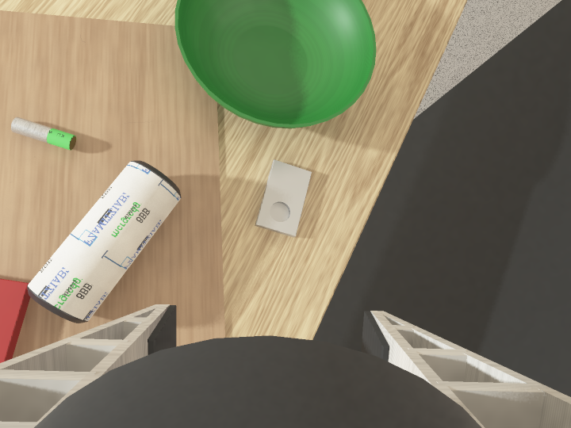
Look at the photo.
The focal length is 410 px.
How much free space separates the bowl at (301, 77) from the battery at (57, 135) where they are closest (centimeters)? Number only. 12.0
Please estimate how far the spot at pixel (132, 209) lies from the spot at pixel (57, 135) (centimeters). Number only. 10.9
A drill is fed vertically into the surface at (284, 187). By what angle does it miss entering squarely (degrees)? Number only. 0
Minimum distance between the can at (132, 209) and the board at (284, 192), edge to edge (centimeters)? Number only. 7.5
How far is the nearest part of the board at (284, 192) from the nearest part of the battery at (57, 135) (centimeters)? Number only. 18.1
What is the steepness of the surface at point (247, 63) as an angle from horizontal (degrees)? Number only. 0
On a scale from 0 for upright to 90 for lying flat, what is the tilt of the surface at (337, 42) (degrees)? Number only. 51
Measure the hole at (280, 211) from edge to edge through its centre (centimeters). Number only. 2.1
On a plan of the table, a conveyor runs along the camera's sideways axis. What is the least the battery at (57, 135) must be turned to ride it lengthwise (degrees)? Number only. 15
